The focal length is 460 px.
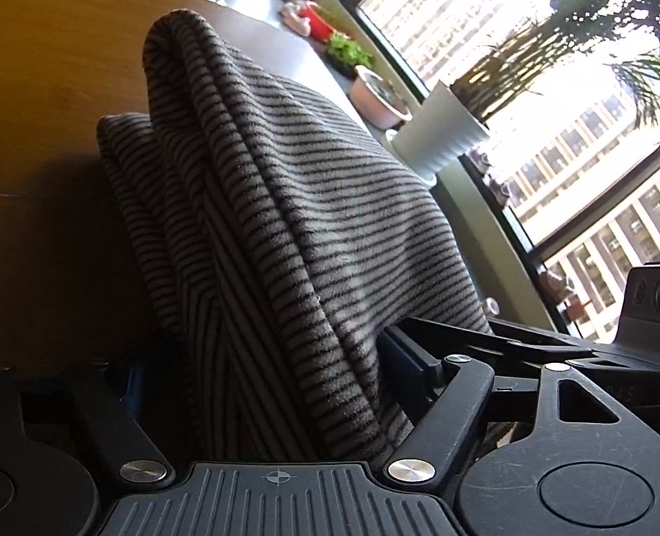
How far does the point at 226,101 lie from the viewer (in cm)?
13.0

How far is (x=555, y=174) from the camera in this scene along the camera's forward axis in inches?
72.95

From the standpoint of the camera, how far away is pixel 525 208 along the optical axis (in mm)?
1961

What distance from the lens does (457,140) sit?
5.794 feet

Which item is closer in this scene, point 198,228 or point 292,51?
point 198,228

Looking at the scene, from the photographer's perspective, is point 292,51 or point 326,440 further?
point 292,51

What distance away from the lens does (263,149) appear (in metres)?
0.13

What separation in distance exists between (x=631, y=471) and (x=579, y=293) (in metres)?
2.06

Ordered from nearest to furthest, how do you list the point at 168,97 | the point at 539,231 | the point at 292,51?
the point at 168,97 < the point at 292,51 < the point at 539,231

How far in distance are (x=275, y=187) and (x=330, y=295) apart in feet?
0.12

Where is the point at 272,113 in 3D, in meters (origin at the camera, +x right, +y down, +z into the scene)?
(-0.019, -0.053, 0.150)

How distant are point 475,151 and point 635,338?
1994 millimetres

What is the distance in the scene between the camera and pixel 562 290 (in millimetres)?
1773

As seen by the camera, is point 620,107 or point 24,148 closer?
point 24,148

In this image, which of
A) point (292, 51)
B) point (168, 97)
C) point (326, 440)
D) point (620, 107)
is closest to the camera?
point (326, 440)

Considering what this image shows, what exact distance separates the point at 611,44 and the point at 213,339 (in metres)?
2.05

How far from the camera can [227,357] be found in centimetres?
12.9

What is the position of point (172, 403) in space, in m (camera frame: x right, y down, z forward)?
(-0.050, 0.045, 0.138)

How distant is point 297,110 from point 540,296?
1918mm

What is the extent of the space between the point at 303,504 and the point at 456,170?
2151 millimetres

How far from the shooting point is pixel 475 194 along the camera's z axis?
2008mm

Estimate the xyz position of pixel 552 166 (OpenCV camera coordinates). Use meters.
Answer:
(1.020, -0.436, 1.858)

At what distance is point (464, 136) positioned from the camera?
174.9 centimetres
